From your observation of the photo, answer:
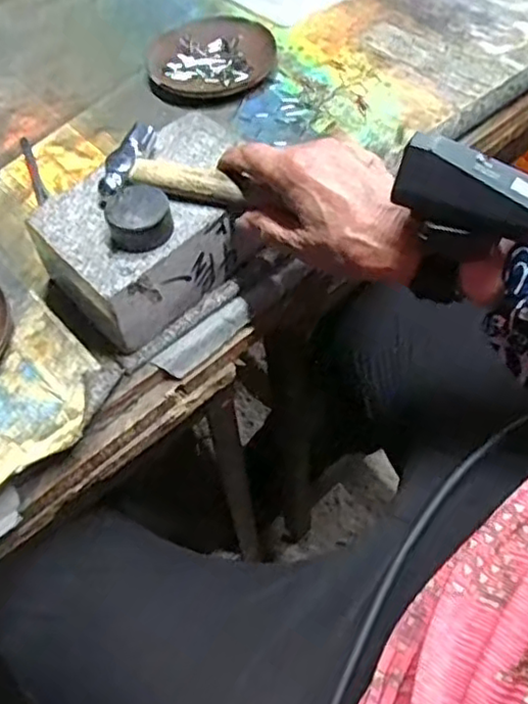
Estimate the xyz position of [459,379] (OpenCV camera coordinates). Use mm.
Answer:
(148, 21, 502)

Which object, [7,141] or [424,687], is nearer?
[424,687]

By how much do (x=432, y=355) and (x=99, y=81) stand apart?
15.31 inches

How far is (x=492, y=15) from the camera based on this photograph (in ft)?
2.012

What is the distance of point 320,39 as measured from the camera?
0.610 m

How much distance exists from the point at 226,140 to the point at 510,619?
13.19 inches

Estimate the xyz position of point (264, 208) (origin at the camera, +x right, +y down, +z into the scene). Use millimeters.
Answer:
(0, -85, 391)

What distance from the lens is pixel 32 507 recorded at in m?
0.393

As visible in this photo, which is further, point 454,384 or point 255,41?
point 255,41

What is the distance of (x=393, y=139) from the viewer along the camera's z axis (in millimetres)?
523

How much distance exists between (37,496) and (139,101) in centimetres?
36.4

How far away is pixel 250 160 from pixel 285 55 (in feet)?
0.912

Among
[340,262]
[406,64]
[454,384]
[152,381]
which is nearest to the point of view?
[340,262]

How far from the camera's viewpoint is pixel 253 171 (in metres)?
0.372

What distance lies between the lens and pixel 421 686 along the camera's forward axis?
0.263 meters

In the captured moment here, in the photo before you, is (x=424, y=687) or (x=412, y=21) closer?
(x=424, y=687)

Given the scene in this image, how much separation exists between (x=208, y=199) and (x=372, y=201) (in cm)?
10.9

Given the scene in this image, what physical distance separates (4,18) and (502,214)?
61.1cm

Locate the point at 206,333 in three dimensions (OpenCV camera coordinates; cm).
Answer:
(-3.8, -1.2, 43.4)

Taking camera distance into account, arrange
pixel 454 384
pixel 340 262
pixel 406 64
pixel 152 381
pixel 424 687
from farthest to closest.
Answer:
pixel 406 64 > pixel 454 384 > pixel 152 381 > pixel 340 262 > pixel 424 687

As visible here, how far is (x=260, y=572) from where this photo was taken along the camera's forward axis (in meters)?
0.411

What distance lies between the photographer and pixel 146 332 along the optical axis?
414 mm

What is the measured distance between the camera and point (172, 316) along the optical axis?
0.428 m
